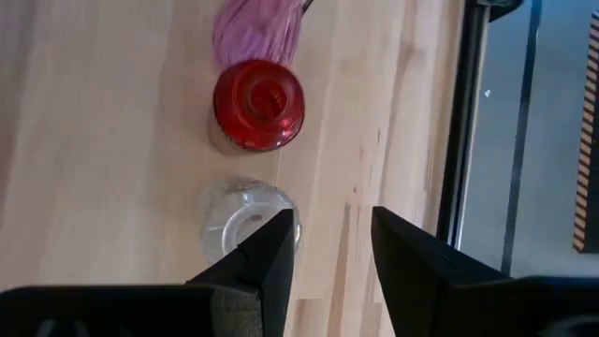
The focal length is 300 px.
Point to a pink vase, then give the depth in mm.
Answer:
(257,34), 220 mm

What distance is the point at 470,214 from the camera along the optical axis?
157.0 cm

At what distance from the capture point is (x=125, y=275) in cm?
24.0

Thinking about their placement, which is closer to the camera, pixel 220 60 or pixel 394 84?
pixel 220 60

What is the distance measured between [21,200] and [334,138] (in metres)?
0.278

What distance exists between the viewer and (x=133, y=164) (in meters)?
0.241

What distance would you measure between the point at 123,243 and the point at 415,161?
0.328 metres

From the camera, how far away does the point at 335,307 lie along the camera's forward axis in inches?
13.88

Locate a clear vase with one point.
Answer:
(245, 220)

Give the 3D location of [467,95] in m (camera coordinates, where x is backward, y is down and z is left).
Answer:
(-0.398, -0.098, -0.214)

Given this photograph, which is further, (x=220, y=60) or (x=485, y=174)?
(x=485, y=174)

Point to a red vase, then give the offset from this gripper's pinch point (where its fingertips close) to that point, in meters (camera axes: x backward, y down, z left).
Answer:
(259, 106), offset (-0.035, -0.048, 0.032)

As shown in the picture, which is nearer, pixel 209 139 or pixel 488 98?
pixel 209 139

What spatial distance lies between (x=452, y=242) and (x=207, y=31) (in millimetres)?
374

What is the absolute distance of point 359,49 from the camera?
1.172 ft

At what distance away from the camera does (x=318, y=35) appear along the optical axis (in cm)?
33.9

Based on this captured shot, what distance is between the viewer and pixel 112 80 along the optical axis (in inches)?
9.25

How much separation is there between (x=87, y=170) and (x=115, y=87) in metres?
0.068

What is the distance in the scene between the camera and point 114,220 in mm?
237

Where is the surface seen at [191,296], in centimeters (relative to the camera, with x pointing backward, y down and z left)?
(-3.5, 1.5, 1.3)
